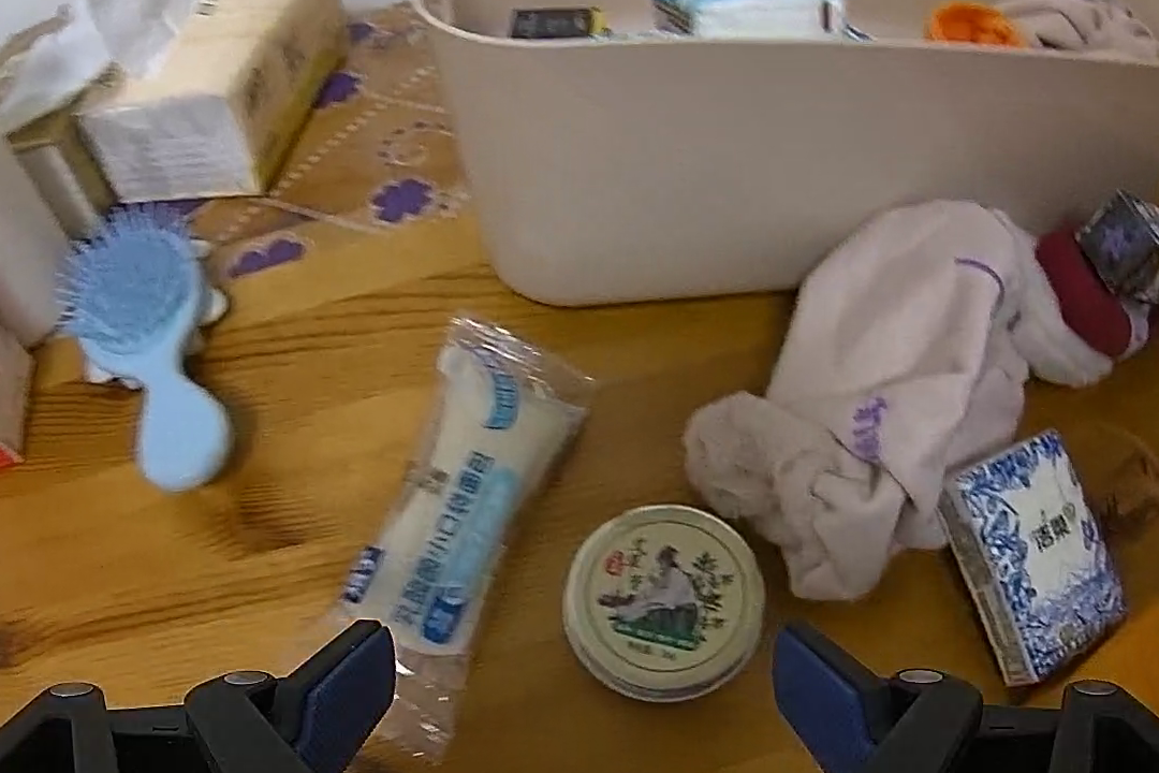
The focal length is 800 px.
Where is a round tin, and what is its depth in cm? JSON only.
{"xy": [664, 601], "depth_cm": 20.7}
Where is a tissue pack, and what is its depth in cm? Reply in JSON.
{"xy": [214, 75], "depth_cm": 27.2}
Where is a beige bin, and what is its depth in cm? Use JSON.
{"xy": [697, 172], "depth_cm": 21.4}
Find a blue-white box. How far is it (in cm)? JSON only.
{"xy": [1035, 558], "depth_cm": 19.7}
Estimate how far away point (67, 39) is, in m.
0.297
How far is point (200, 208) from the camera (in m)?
0.323
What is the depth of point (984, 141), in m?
0.205
